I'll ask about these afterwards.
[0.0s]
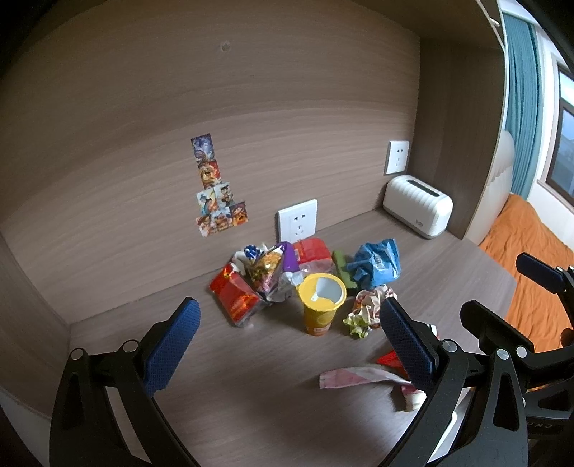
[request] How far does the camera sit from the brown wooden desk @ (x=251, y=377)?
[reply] 9.8 in.
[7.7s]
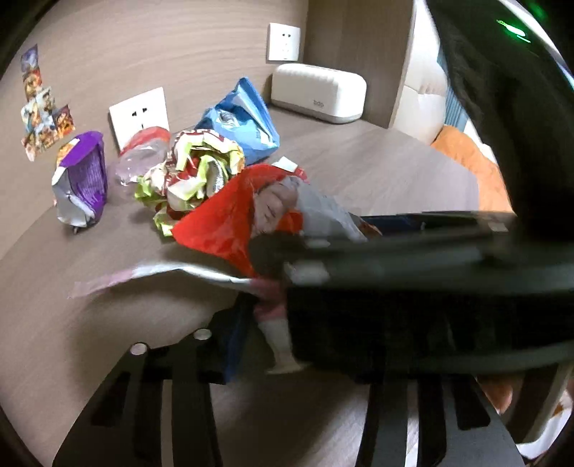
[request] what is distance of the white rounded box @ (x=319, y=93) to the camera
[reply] 12.2 in.
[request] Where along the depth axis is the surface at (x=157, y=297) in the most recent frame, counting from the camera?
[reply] 4.9 in.
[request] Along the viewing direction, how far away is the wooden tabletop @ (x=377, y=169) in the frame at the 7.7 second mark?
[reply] 9.7 in.
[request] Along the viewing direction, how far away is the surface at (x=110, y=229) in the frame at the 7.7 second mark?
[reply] 6.2 in.
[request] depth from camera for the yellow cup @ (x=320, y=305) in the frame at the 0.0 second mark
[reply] 9.3 in.
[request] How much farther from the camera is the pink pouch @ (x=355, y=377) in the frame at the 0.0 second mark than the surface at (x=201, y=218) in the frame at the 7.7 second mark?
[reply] 3.7 in.
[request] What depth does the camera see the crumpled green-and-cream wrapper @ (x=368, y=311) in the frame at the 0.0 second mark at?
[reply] 10.3 in.
